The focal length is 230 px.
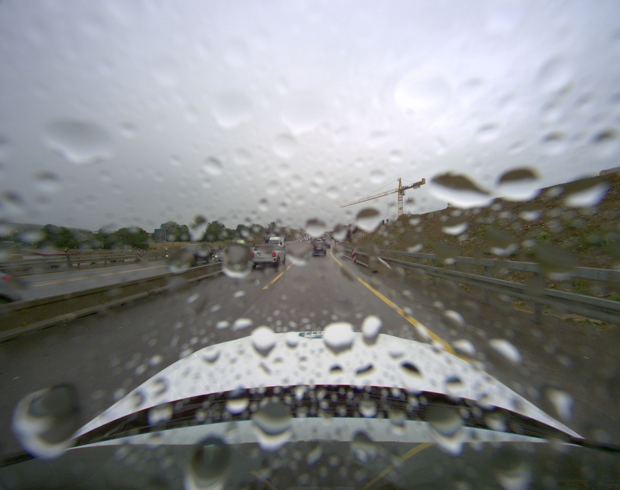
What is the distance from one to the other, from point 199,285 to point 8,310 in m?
5.07

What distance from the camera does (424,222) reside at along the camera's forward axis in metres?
26.1

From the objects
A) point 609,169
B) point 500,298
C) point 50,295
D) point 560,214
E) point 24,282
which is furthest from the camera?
point 609,169

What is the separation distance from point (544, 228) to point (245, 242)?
51.1ft

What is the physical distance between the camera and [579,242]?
8.88 m

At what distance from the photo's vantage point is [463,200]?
95.5ft

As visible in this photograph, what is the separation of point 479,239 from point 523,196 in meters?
5.39

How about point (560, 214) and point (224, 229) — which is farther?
point (224, 229)

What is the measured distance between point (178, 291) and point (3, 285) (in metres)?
3.78

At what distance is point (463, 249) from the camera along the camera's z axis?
46.5 feet

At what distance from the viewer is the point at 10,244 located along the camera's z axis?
59.2 ft

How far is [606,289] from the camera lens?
20.0 feet

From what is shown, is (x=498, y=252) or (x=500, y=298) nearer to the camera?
(x=500, y=298)

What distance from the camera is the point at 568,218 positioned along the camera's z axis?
1085cm

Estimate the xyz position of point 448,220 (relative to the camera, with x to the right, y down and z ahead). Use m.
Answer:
(12.52, -2.13, 21.59)

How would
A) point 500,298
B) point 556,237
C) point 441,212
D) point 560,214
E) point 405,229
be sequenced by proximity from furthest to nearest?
point 405,229 → point 441,212 → point 560,214 → point 556,237 → point 500,298

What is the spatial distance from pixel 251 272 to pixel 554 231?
15.3 m

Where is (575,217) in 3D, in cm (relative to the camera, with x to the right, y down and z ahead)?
(1192, -118, 1061)

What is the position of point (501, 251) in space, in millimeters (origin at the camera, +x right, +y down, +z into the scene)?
(9229, 402, 11453)

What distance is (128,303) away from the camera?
6.31m

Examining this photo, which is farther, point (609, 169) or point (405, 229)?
point (405, 229)

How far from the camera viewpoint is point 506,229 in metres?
13.4

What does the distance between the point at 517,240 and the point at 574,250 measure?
190cm
